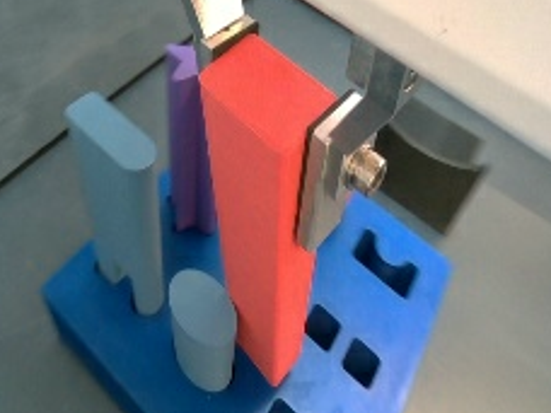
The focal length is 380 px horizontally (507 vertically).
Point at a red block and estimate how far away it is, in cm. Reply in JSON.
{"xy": [259, 105], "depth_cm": 11.7}
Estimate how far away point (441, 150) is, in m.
0.45
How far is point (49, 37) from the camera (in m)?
0.38
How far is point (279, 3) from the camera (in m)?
0.60
